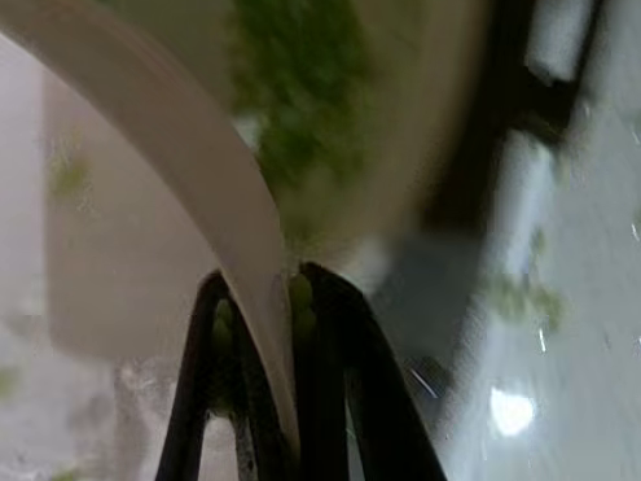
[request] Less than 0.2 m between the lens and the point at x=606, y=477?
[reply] no
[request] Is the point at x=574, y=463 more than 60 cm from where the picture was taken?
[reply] no
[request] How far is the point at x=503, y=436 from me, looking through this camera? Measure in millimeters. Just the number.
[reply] 373
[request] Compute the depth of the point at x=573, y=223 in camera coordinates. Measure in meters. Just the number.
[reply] 0.355
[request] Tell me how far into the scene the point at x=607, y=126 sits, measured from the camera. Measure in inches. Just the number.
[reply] 13.6
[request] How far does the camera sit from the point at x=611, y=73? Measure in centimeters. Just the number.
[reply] 34.3
